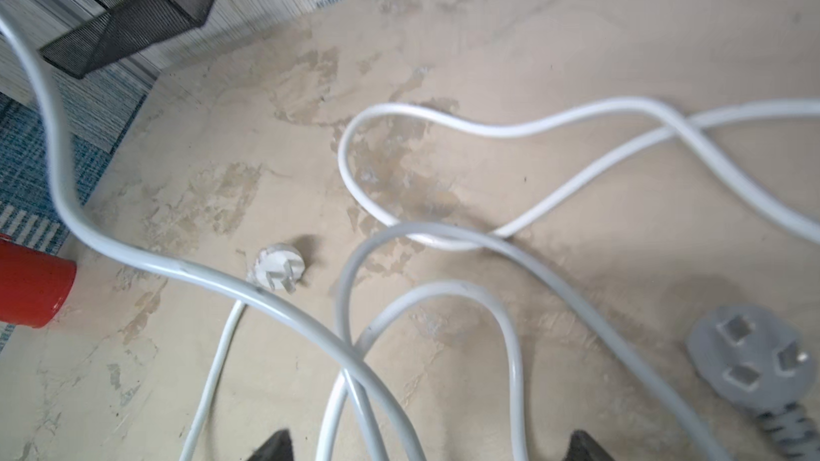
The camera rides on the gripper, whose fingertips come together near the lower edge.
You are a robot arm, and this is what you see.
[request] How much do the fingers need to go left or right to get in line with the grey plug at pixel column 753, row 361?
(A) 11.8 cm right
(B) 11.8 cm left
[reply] A
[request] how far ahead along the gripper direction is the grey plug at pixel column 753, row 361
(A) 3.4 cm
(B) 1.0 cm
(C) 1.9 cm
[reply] A
